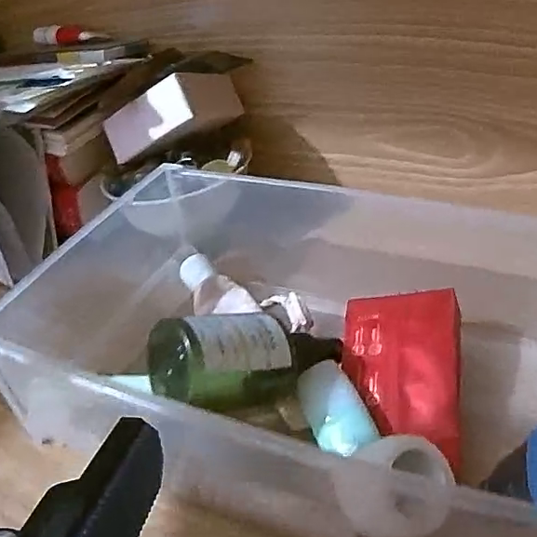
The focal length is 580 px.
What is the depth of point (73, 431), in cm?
24.2
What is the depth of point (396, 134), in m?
0.38
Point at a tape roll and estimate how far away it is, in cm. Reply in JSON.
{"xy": [384, 509], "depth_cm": 17.3}
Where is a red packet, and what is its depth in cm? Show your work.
Pixel: (399, 358)
Opposite edges: (355, 384), (459, 384)
Span in pixels = 459 − 355 = 104 px
Physical span ≈ 4.8 cm
Distance from the camera = focal length × physical span / span in pixels = 580 × 4.8 / 104 = 26.8 cm
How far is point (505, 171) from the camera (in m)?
0.37
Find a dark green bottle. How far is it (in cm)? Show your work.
Pixel: (219, 362)
Opposite edges: (243, 313), (247, 406)
Span in pixels = √((247 − 243)² + (406 − 313)²) = 93 px
Physical span ≈ 3.8 cm
Distance from the camera = focal length × physical span / span in pixels = 580 × 3.8 / 93 = 23.7 cm
